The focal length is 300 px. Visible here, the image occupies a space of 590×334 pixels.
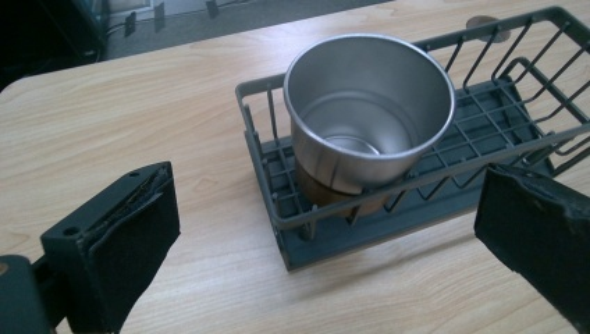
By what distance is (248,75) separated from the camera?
326 millimetres

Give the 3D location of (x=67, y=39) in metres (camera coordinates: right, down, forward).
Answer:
(-0.832, -0.467, 1.095)

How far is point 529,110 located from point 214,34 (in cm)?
128.4

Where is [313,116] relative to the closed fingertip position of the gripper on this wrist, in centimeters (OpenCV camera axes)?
(0.2, -3.4, 8.0)

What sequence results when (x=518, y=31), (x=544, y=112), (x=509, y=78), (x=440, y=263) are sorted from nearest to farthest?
(x=440, y=263) < (x=509, y=78) < (x=544, y=112) < (x=518, y=31)

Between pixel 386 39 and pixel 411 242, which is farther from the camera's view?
pixel 411 242

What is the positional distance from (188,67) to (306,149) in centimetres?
25.3

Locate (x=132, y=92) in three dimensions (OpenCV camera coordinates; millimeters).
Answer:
(-173, -80, 319)

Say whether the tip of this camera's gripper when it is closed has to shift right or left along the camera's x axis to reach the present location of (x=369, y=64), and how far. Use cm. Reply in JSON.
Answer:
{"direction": "right", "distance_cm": 3.3}

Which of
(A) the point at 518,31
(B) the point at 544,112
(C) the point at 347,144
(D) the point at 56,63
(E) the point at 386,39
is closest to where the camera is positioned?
(E) the point at 386,39

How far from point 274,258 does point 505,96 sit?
231 millimetres

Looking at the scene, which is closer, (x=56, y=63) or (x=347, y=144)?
(x=347, y=144)

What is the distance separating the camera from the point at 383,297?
0.21m

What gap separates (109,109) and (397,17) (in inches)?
13.53

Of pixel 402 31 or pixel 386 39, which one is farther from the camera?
pixel 402 31

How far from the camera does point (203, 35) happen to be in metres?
1.31

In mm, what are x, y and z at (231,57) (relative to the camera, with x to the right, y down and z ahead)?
(-72, -124, 340)

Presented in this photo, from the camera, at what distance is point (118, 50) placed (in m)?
1.28

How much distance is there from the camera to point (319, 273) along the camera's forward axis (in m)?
0.22

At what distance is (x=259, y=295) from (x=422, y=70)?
181mm

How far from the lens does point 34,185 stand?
26.8 cm

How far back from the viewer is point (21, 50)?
1.09 m

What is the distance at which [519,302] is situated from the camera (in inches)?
8.27

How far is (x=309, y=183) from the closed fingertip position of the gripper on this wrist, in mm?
56

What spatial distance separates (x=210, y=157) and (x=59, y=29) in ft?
3.90

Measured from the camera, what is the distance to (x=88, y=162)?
0.28m

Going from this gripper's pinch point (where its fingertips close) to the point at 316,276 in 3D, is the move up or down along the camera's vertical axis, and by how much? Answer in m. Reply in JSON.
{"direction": "down", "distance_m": 0.078}
